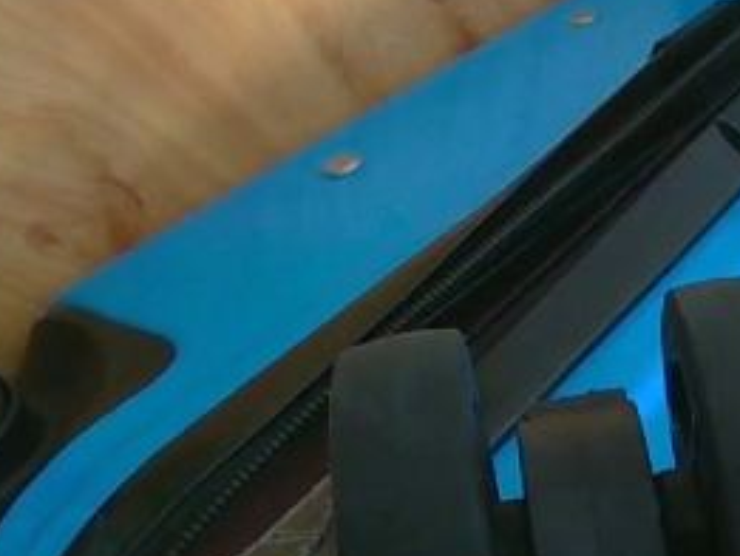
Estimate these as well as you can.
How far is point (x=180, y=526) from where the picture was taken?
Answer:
The distance between the lens and point (x=180, y=526) is 212 mm.
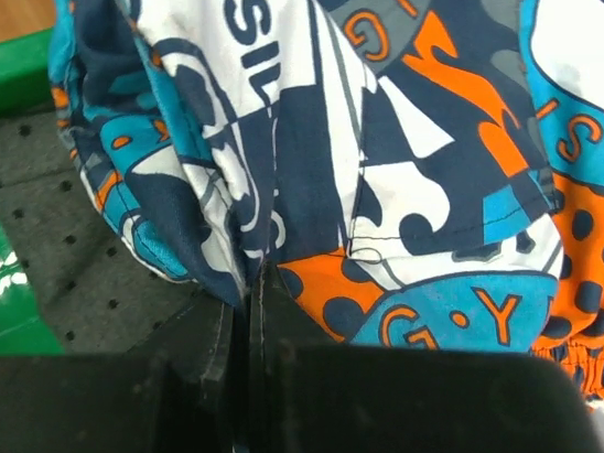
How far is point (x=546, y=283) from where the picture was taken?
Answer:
The distance between the lens and point (x=546, y=283) is 156 mm.
